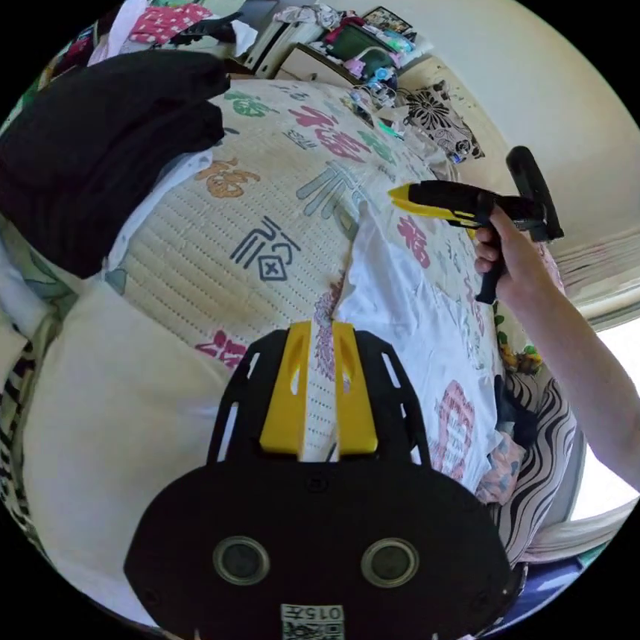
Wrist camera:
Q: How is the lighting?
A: Daylight from a bright, washed-out area at the lower right lights the scene, with darker corners around the round fisheye view.
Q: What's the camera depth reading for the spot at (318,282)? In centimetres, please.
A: 21.8 cm
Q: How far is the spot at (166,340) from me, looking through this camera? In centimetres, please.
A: 13.1 cm
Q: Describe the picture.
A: A fisheye view shows a black and yellow gripper over a bed with a character-printed quilted cover and clothes on it, while a hand at the right holds another black and yellow gripper.
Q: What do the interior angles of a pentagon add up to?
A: The interior angles of a simple pentagon add up to 540 degrees.
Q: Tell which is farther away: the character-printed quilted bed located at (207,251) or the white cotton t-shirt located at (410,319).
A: the white cotton t-shirt
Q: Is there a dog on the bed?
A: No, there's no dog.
